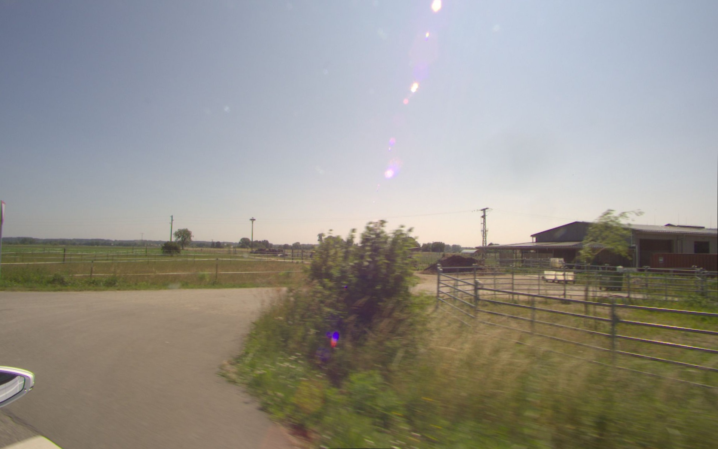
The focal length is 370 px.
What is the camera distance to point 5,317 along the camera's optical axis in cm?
709

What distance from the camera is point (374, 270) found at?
588 cm

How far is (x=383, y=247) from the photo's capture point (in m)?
6.18

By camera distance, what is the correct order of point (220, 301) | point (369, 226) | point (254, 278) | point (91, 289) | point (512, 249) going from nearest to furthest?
1. point (369, 226)
2. point (220, 301)
3. point (91, 289)
4. point (254, 278)
5. point (512, 249)

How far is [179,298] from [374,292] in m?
7.80

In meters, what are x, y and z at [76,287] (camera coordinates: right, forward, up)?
(-9.54, 12.36, -1.83)

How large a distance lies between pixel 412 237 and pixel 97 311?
7.11 m

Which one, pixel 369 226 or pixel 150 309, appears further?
pixel 150 309

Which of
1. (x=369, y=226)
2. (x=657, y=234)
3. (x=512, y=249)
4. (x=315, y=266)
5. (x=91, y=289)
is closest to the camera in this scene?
(x=369, y=226)

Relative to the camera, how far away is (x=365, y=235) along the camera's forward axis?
6020 millimetres

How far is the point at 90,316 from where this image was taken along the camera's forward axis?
7.43m

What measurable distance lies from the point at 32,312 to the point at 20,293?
428 centimetres

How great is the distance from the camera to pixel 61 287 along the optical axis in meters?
12.1

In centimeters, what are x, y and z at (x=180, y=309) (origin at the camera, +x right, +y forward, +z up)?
(-440, 901, -184)

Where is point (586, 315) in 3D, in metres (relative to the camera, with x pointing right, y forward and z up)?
(9.32, 15.08, -3.31)

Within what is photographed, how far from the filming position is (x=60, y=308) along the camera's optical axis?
8.28 metres

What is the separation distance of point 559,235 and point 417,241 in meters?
59.0

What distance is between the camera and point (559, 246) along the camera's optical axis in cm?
4712

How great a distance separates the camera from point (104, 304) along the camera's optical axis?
29.9 feet

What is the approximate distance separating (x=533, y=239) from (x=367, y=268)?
6426cm

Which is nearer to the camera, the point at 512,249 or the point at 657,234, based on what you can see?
the point at 657,234

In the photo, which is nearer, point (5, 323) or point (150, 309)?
point (5, 323)

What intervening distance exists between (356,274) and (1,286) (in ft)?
41.9
